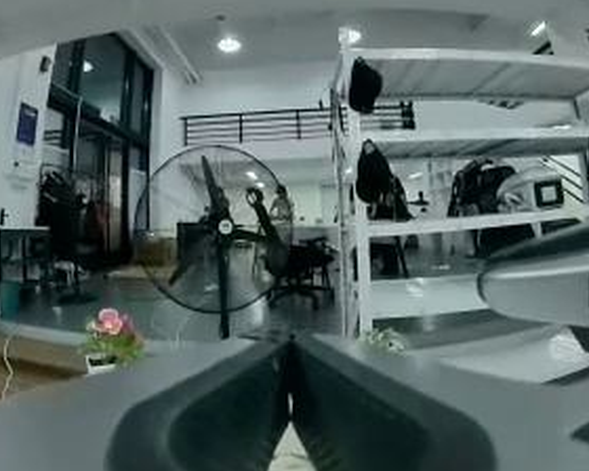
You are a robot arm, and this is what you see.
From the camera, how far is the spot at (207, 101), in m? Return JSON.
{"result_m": 7.198}
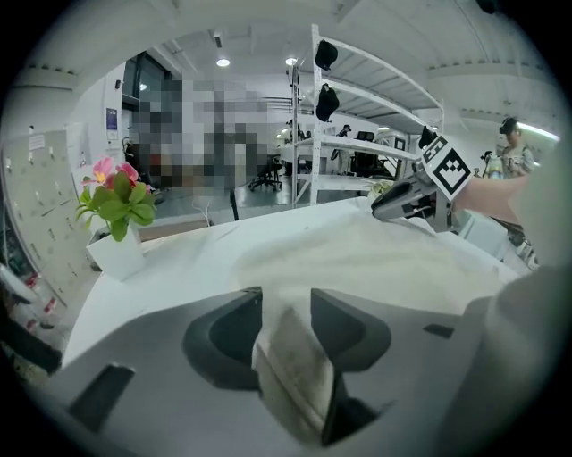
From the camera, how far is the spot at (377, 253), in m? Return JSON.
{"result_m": 0.182}
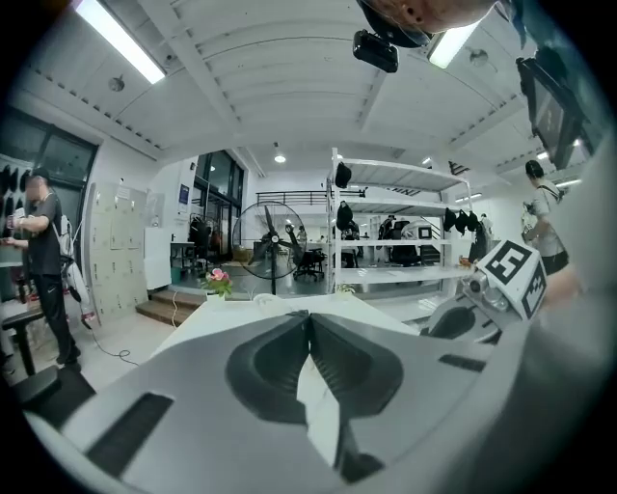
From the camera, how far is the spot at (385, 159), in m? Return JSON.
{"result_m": 5.331}
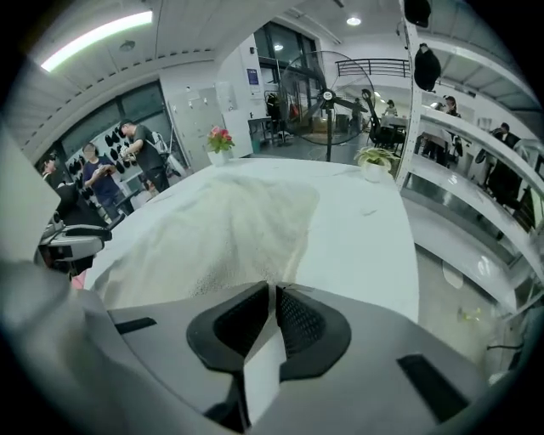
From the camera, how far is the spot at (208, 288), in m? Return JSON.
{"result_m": 0.136}
